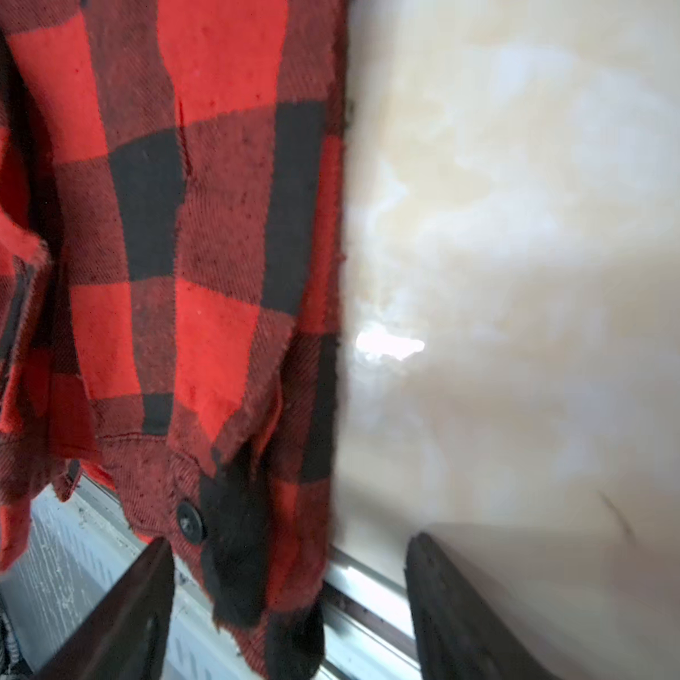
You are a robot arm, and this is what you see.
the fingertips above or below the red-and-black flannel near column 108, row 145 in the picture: Below
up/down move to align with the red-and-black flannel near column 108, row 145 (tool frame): Up: 85 millimetres
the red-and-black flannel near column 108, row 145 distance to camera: 116 millimetres
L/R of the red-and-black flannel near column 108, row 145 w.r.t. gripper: Left
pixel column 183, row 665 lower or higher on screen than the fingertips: Lower
